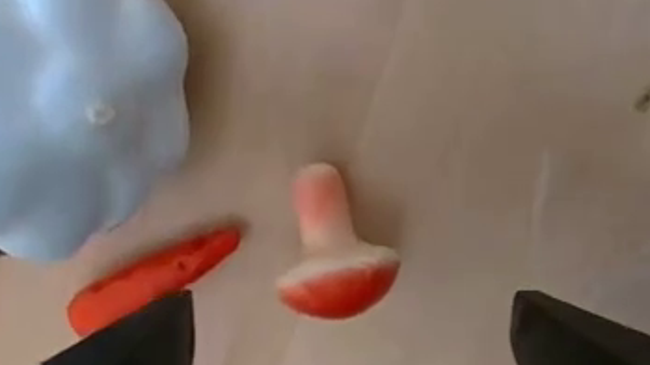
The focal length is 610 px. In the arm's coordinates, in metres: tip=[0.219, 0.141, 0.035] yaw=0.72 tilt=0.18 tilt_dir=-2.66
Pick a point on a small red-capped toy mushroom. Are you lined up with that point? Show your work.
Small red-capped toy mushroom: at (343, 274)
Going straight down, the gripper lands at: (370, 276)
Offset right in the picture: about -0.005 m
Offset up in the picture: about 0.000 m
Picture right, in the arm's axes = (cos(yaw), sin(yaw)) = (cos(0.72), sin(0.72)) = (0.752, 0.659)
Picture up, in the arm's axes = (-sin(yaw), cos(yaw)) = (-0.659, 0.752)
Move = offset right * picture right + offset up * picture up = -0.005 * (0.752, 0.659) + 0.000 * (-0.659, 0.752) = (-0.004, -0.003) m
Goal = tip + move = (0.219, 0.141) + (-0.004, -0.003) = (0.215, 0.138) m
Length of the move = sqrt((-0.004)^2 + (-0.003)^2) = 0.005 m
Lined up (within 0.02 m)? 0.005 < 0.02, so yes
